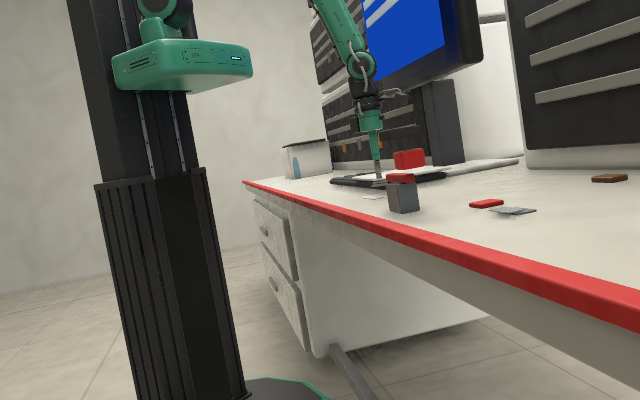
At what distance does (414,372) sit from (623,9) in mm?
1552

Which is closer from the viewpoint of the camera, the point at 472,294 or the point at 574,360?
the point at 472,294

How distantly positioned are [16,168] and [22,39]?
1.273 meters

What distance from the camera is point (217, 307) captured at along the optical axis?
1.472 meters

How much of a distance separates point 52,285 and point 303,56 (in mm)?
3543

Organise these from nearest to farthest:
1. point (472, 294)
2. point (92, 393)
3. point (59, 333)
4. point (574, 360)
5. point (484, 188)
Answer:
point (472, 294) → point (484, 188) → point (574, 360) → point (92, 393) → point (59, 333)

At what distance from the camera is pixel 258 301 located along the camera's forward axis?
354.4 cm

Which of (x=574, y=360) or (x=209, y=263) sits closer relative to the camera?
(x=209, y=263)

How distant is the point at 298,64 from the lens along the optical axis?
19.320 ft

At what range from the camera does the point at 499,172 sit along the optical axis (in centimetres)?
135.5

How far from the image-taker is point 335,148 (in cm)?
302.6

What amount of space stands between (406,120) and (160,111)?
889 mm

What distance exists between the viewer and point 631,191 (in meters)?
0.748

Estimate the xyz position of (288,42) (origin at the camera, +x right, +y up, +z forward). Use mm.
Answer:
(-341, 1705, 5854)

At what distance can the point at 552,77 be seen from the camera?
1.091 m

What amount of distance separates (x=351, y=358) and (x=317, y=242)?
0.566 m

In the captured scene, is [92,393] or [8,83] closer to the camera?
[92,393]

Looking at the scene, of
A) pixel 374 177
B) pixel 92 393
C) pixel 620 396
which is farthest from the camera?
pixel 92 393

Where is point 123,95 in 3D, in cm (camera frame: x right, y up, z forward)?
(-46.8, 24.9, 128.8)

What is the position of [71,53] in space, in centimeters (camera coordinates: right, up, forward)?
(-249.4, 147.0, 542.8)

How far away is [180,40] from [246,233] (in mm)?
4758

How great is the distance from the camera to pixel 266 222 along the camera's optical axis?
9.589 feet

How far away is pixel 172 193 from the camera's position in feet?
4.519
